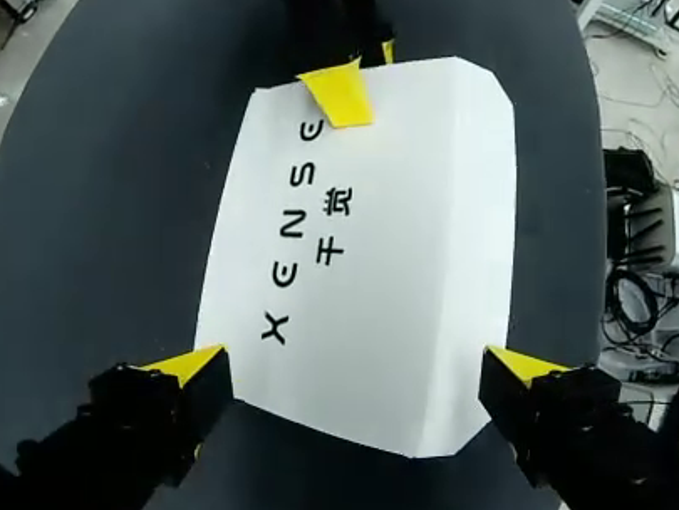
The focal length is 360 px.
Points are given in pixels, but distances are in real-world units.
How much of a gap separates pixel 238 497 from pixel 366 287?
0.204m

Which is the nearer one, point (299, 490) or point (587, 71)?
point (299, 490)

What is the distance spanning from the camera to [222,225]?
20.5cm

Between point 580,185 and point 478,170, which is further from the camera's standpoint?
point 580,185

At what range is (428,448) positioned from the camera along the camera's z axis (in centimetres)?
12.3

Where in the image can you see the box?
(369, 252)

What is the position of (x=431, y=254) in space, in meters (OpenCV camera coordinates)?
(0.036, 0.000, 0.137)

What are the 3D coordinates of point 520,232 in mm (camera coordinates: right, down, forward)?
(128, -14, 228)

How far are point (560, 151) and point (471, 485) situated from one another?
0.264 meters

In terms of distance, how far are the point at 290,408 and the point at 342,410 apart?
0.027 meters

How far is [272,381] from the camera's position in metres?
0.162

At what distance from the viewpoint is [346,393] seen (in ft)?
0.467

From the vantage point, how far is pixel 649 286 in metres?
0.782

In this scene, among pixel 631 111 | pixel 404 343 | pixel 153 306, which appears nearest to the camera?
pixel 404 343

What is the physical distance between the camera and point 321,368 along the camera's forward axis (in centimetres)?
15.1

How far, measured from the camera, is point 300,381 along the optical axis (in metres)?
0.154

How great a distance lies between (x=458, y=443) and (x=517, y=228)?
0.159 metres

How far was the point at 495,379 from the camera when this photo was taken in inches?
3.80
